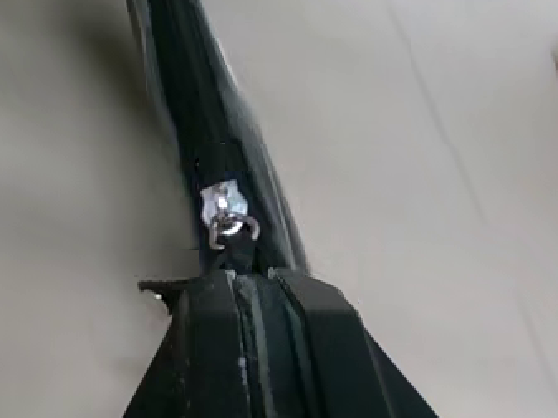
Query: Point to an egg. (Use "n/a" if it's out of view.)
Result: n/a
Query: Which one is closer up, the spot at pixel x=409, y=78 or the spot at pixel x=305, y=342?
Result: The spot at pixel x=305, y=342, I think.
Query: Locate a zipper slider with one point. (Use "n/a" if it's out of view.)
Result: x=226, y=216
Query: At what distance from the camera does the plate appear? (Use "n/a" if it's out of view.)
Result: n/a
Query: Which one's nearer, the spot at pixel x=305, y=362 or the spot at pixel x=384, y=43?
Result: Going with the spot at pixel x=305, y=362.
